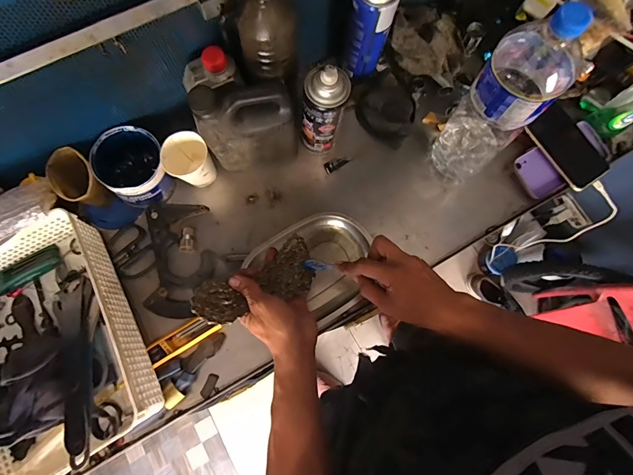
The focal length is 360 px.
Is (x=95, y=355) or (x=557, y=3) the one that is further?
(x=557, y=3)

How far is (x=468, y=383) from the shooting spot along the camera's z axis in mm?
389

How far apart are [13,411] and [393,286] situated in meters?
0.503

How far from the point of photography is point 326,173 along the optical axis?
2.059 feet

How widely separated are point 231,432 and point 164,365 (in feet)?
3.127

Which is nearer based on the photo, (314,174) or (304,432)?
(304,432)

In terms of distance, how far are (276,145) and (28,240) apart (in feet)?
1.315

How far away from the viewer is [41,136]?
479 mm

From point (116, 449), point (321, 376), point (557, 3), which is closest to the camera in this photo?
point (116, 449)

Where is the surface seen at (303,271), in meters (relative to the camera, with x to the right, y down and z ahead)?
(-0.020, 0.049, 0.517)

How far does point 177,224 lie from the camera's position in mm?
592

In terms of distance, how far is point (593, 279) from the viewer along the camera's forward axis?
101.1 cm

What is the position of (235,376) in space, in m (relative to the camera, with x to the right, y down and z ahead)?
(-0.126, 0.214, 0.554)

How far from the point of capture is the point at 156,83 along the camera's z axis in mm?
504

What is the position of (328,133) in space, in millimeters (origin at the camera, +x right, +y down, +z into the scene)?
(18, -164, 553)

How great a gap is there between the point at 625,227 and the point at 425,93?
803 mm

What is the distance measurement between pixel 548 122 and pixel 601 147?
0.336 ft

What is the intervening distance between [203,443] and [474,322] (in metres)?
1.244

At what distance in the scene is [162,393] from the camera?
1.675ft

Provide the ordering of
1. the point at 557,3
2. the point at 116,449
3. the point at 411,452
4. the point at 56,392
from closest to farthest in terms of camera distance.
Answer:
the point at 411,452 < the point at 56,392 < the point at 116,449 < the point at 557,3

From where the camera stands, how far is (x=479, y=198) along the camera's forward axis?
24.47 inches

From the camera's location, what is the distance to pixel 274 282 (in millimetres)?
498

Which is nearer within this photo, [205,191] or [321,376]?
[205,191]
